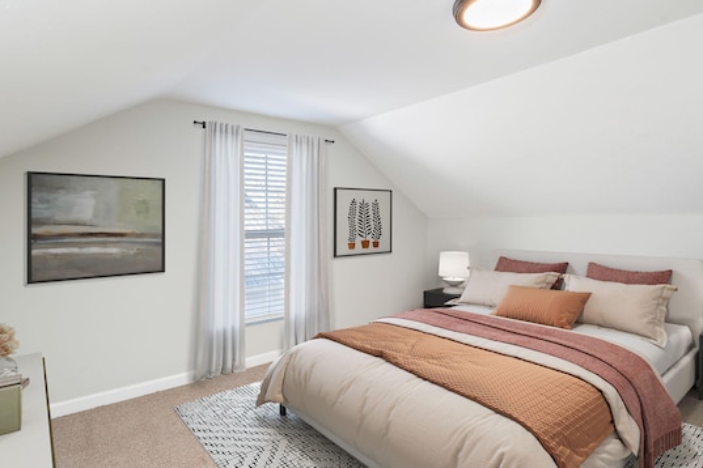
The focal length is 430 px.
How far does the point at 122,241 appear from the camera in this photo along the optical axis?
10.3 ft

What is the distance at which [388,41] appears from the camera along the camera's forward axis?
2337 mm

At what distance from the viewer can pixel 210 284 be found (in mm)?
3542

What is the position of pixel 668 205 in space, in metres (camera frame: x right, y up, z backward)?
(2.47, 0.22, -3.31)

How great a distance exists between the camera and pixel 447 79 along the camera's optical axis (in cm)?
292

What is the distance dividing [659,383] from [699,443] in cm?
54

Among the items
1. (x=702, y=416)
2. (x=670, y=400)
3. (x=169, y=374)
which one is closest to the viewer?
(x=670, y=400)

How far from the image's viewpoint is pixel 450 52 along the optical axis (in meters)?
2.49

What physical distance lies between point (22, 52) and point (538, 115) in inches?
116

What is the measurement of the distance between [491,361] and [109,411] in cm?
261

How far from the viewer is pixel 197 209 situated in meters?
3.51

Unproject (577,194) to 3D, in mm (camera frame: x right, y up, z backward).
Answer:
(1945, 343, -3641)

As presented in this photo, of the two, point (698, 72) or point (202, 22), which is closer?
point (202, 22)

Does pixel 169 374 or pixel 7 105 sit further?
pixel 169 374

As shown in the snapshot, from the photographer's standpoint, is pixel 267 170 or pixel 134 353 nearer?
pixel 134 353

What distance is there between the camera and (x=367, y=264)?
15.2ft

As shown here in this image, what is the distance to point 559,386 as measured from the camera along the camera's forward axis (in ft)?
6.60

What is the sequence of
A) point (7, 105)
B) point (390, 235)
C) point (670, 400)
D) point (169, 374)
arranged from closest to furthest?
point (7, 105), point (670, 400), point (169, 374), point (390, 235)

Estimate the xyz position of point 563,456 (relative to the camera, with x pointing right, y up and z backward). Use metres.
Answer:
(0.83, -0.88, -1.67)

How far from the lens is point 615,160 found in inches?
124

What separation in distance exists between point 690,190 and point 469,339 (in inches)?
78.8

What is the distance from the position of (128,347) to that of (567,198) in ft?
12.5

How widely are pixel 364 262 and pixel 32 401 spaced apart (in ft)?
10.9
